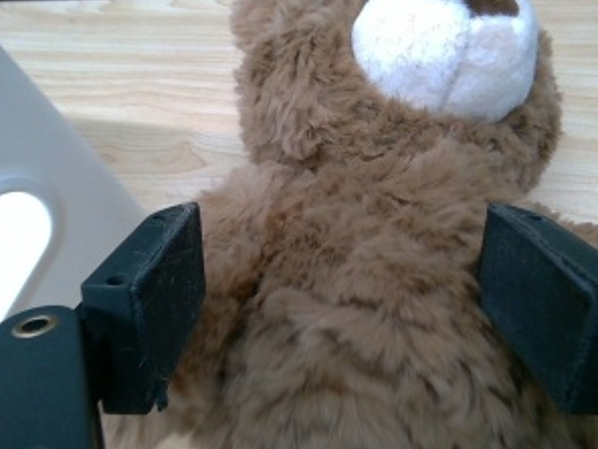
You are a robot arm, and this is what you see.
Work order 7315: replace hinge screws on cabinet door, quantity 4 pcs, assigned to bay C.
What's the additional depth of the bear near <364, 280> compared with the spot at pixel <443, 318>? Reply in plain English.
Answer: About 2.0 centimeters.
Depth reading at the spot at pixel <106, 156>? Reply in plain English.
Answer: The camera is 29.6 centimeters from the spot at pixel <106, 156>.
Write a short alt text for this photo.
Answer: Plush toy between two gripper fingers
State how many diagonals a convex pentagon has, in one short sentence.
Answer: A convex pentagon has five diagonals.
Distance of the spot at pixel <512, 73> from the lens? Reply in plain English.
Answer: About 13.4 centimeters.
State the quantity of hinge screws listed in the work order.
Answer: 4 pcs
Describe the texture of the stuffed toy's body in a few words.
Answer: Soft, shaggy fur
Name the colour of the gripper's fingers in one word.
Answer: Black
